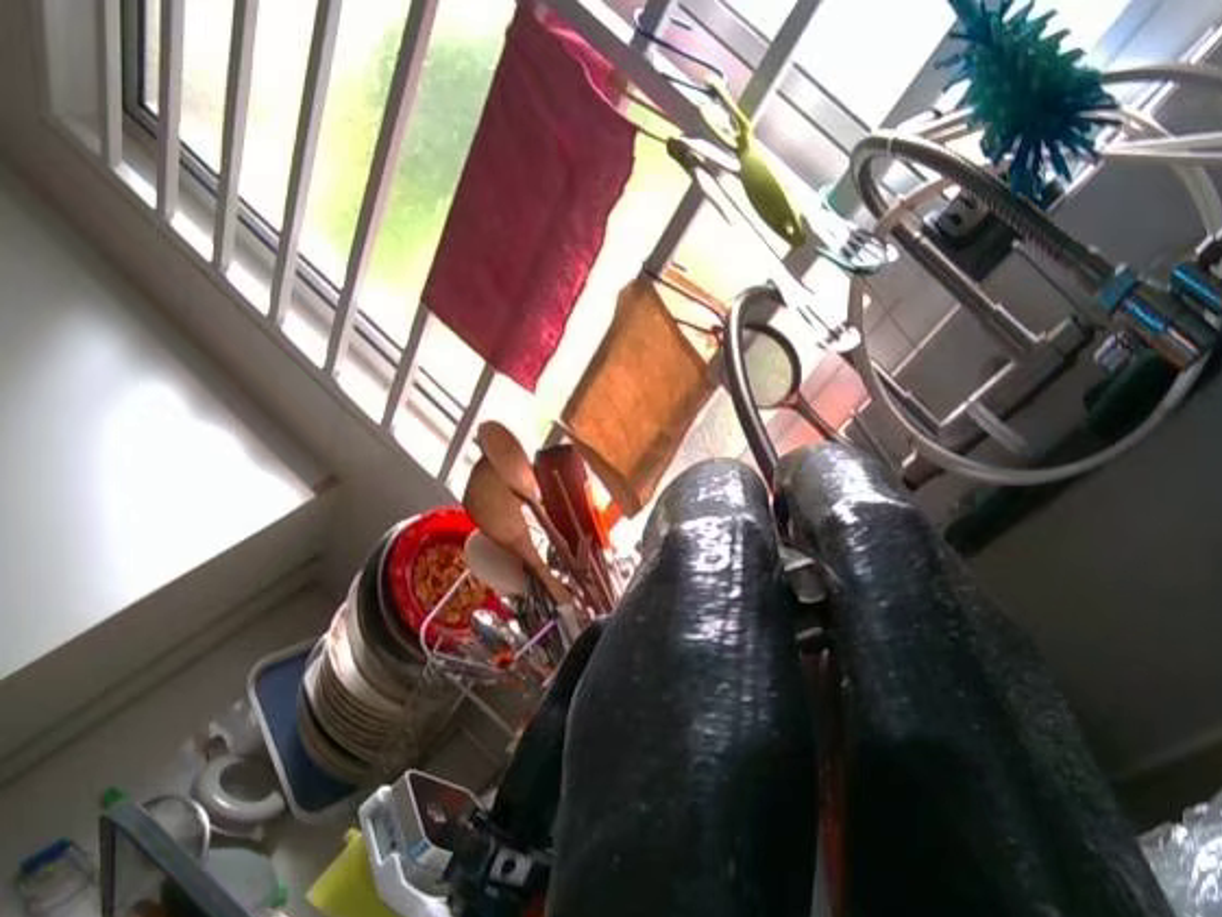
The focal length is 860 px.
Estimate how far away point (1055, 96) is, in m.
0.361
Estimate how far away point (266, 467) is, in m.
1.080
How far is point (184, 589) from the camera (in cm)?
100.7
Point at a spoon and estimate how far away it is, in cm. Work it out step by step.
Position in the image: (495, 510)
Opposite edges: (471, 478), (567, 599)
Size in pixels = sqrt((567 - 471)^2 + (599 - 478)^2) = 154 px
Real size: about 15.3 cm
Distance = focal length * real size / size in pixels = 860 * 15.3 / 154 = 85.4 cm
